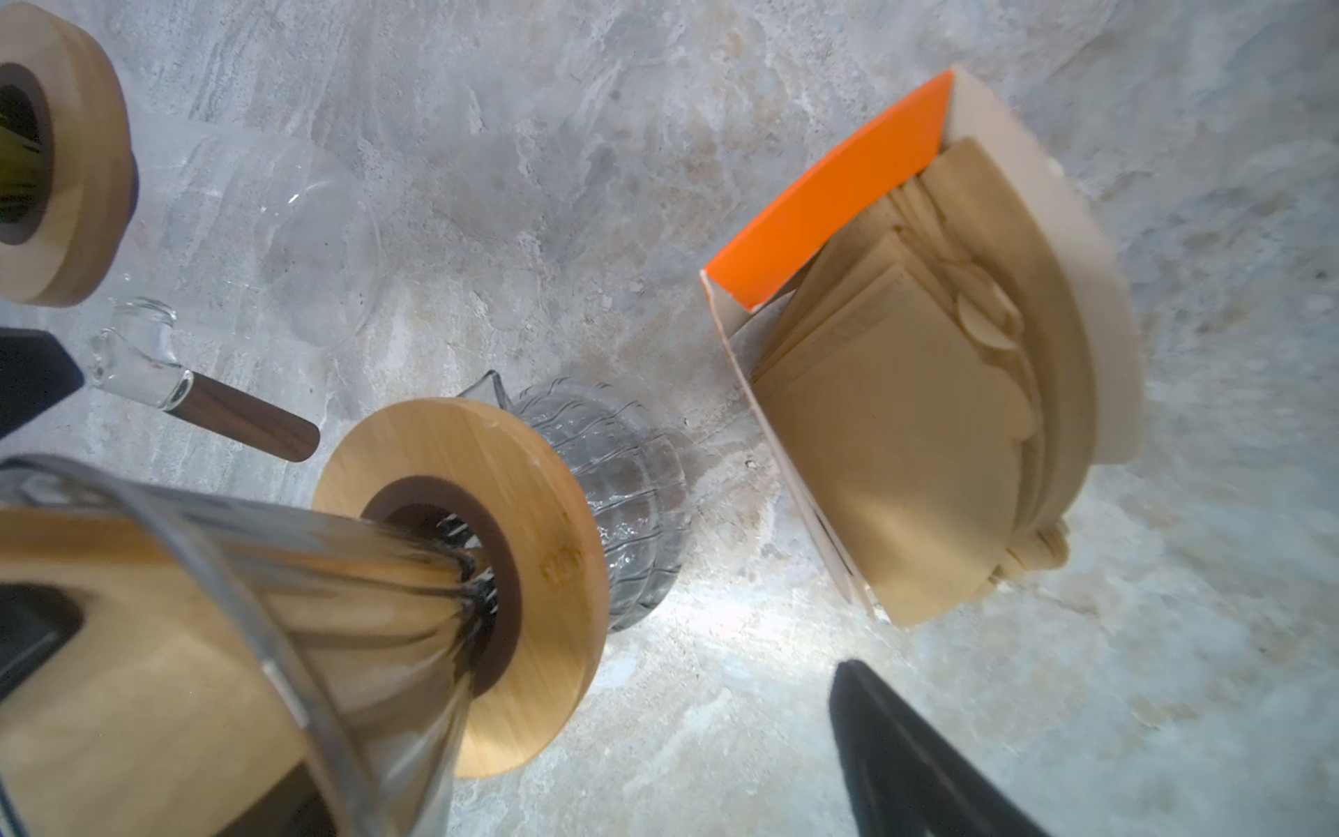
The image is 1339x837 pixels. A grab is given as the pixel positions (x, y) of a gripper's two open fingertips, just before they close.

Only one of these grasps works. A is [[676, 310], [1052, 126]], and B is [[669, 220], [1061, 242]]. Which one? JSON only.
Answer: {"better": "A", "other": "slips"}

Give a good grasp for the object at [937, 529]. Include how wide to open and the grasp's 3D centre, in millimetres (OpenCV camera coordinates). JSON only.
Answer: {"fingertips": [[721, 418], [1088, 202]], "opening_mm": 90, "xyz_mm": [61, -22, 115]}

